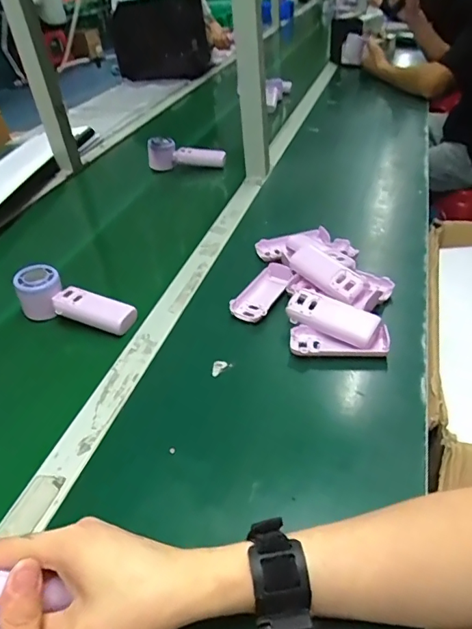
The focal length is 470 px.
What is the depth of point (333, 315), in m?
0.545
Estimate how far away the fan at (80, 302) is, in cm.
61.5
